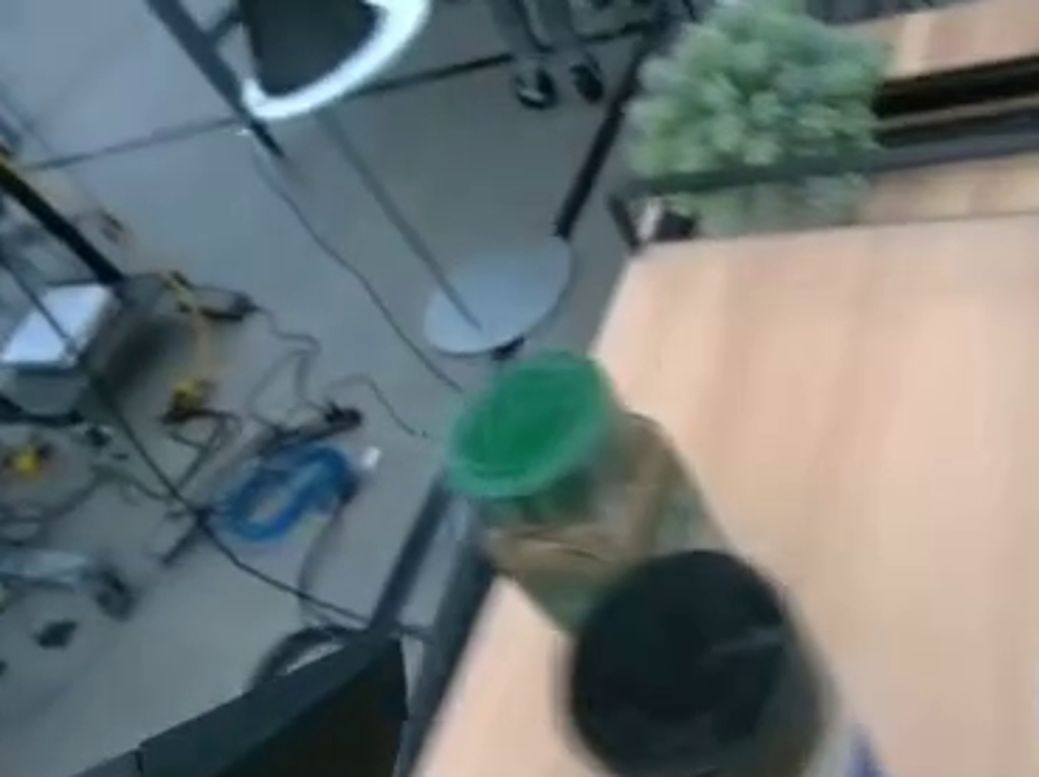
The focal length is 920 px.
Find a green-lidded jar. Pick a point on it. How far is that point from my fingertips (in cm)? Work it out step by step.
Where the fingertips would meet: at (740, 675), depth ≈ 11.0 cm
Green-lidded jar: at (570, 468), depth ≈ 19.8 cm
Forward = object depth - fingertip depth = 19.8 - 11.0 = 8.8 cm
Right of the fingertips ≈ -2.9 cm
Down from the fingertips ≈ -2.9 cm
Distance = √(forward² + right² + down²) = √(8.8² + (-2.9)² + (-2.9)²) = 9.7 cm
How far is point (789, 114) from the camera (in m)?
0.49
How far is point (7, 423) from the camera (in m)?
2.54
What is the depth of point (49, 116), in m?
3.56
